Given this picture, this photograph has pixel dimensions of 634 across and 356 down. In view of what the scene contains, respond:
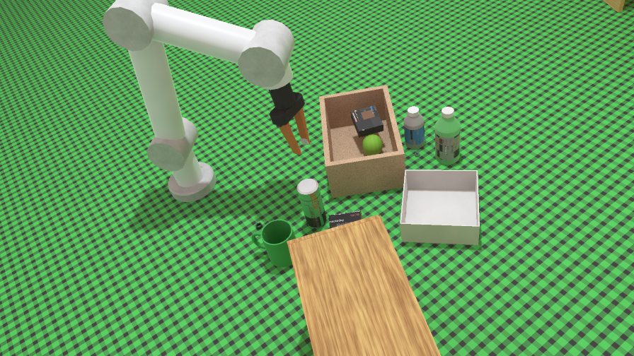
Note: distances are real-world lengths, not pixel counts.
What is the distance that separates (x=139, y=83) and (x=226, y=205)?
0.40 meters

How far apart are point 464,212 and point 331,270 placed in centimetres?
49.7

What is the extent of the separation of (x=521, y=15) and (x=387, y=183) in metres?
0.95

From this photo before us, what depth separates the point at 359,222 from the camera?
962mm

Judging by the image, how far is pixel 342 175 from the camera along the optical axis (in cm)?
131.1

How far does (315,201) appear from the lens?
1.24 m

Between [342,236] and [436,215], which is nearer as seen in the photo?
[342,236]

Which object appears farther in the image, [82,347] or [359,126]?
[359,126]

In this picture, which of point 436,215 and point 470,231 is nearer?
point 470,231

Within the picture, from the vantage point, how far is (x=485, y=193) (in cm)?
129.0

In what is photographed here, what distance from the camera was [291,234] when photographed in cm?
118.8

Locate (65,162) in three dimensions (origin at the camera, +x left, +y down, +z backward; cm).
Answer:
(83.2, -5.0, -168.9)

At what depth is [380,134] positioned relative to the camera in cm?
151.2

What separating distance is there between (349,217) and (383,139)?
1.075 ft

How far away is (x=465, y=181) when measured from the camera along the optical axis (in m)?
1.29

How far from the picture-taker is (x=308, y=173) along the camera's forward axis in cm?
145.4

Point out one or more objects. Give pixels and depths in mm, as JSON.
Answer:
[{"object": "bin", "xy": [440, 207], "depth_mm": 1280}, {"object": "can", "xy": [312, 203], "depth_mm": 1237}, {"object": "bottle", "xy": [447, 137], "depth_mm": 1315}]

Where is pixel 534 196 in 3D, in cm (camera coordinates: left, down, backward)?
(-53.5, 4.6, -125.7)
